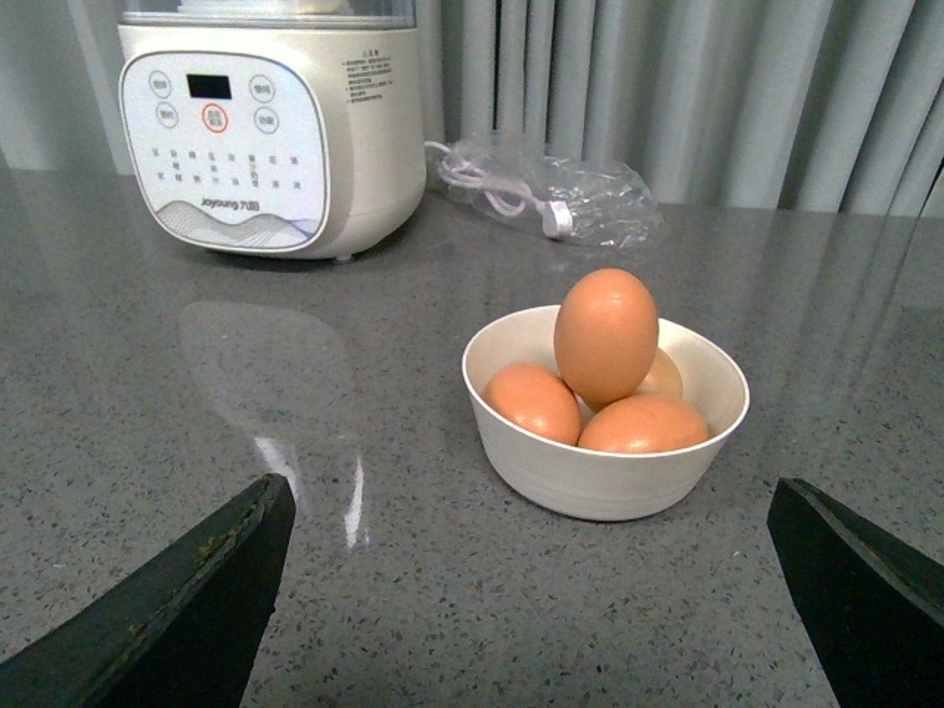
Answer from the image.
The white bowl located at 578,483: how far in front of the fingers, along the direction the hand points, in inches? Return JSON.
=> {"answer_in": 3.5}
The egg located at 525,394 sideways from the fingers: how far, in inches? Return JSON. Count right as positive.
=> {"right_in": 0.5}
Is the white bowl right of the gripper or left of it? Return JSON.
=> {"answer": "right"}
